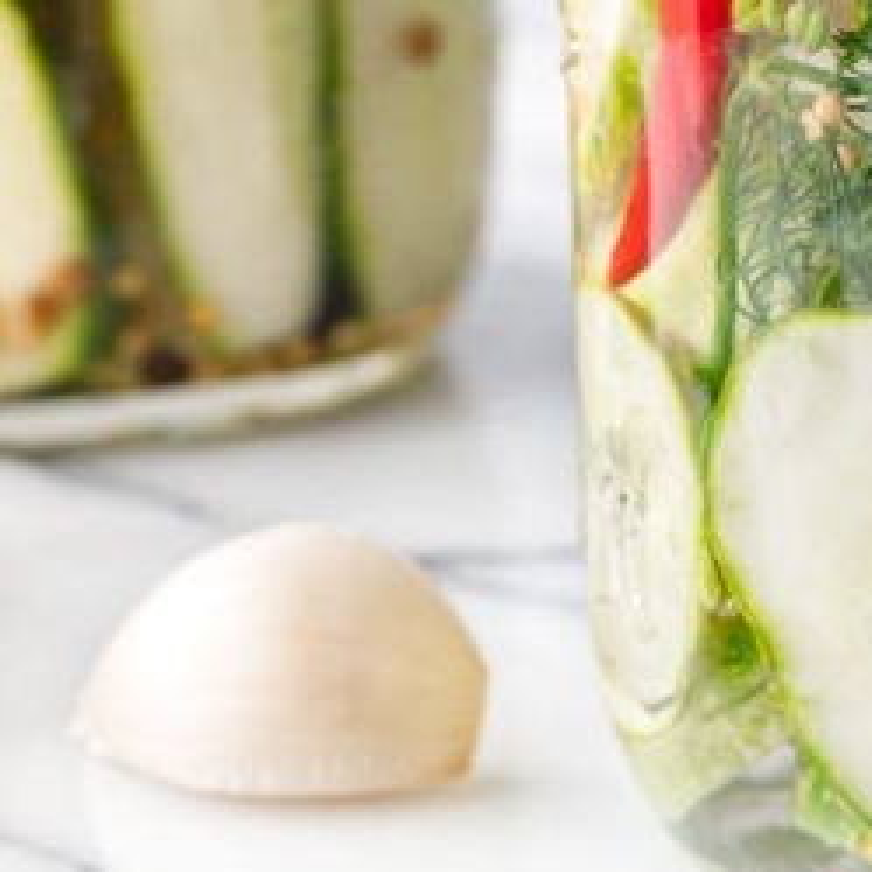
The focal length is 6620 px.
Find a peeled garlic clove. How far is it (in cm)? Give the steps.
Location: (288, 674)
Edge pixels: (89, 681), (485, 667)
Apparent span = √((485 − 89)² + (681 − 667)²) = 396 px
Actual span ≈ 3.2 cm
Distance from the camera = focal length × actual span / apparent span = 6620 × 3.2 / 396 = 53.5 cm
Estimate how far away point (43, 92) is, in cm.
60.6
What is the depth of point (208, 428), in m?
0.63
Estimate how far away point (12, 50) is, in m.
0.60
